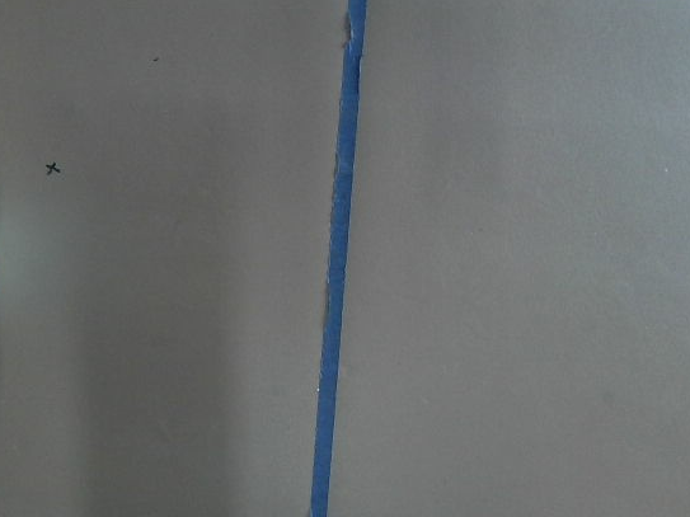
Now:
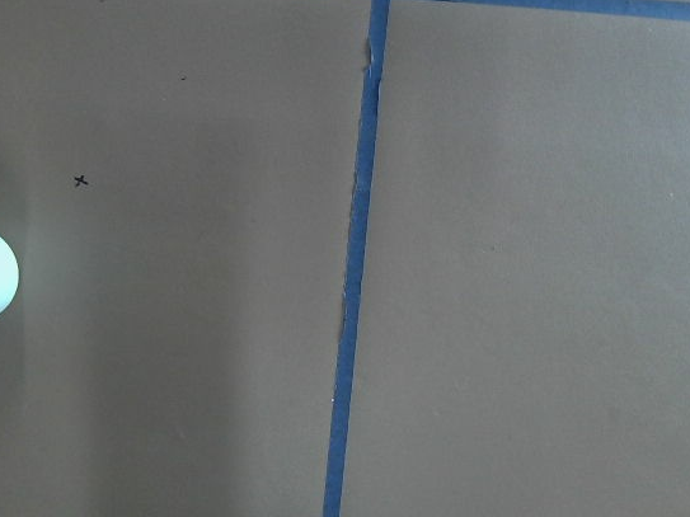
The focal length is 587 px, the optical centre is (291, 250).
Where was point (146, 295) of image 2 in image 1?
[124, 285]
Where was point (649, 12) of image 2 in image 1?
out of view
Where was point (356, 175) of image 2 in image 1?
[338, 157]
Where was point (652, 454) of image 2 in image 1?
[648, 438]
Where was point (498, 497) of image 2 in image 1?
[490, 485]
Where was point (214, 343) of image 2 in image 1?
[195, 334]
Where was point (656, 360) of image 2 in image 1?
[651, 342]
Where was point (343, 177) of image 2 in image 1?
[324, 159]
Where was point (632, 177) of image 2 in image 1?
[624, 152]
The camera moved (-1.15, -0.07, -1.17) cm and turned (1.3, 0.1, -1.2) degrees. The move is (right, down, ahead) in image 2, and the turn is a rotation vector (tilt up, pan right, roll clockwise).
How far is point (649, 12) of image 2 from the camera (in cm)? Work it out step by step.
In image 1: out of view, so can't triangulate
Estimated depth ~ 33.2 cm
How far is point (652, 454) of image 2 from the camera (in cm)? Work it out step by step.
In image 1: (648, 438)
Lens distortion: small
Without the rotation = (648, 438) rotated by (-1.3, -0.1, 1.2) degrees = (645, 460)
Parallax in x = 645 - 652 = -7 px, too small to triangulate
Estimated depth ~ 34.7 cm
